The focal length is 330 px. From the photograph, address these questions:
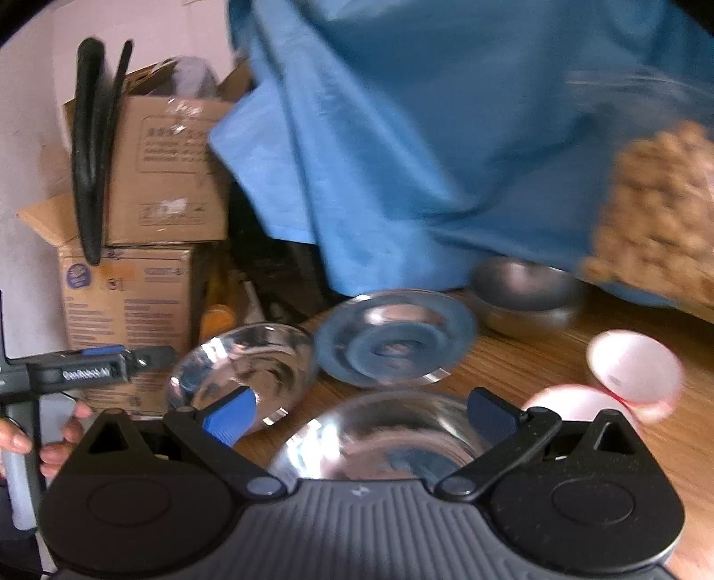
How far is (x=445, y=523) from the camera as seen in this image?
1.78 inches

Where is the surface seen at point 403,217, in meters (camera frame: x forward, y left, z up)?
(0.422, -0.054, 0.121)

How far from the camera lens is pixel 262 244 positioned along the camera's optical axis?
70.0 cm

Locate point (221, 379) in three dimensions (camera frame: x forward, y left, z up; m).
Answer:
(0.326, 0.150, -0.075)

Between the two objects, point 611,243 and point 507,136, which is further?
point 507,136

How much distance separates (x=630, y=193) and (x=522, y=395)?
0.19m

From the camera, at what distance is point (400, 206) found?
410 millimetres

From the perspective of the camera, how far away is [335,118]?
0.34m

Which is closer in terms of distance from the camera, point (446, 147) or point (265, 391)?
point (265, 391)

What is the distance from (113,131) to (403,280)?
1.310 ft

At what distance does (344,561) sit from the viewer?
0.04 metres

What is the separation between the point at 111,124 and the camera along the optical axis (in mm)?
229

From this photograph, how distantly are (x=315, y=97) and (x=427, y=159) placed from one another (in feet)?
0.51

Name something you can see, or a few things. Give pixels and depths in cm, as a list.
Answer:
- small bowl (527, 294): 31.9 cm
- deep plate (245, 370): 34.2 cm
- flat plate (398, 338): 34.2 cm

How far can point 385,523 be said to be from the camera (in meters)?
0.05

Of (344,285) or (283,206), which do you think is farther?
(344,285)

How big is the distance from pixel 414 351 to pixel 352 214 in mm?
185

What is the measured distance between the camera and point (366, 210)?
0.41m
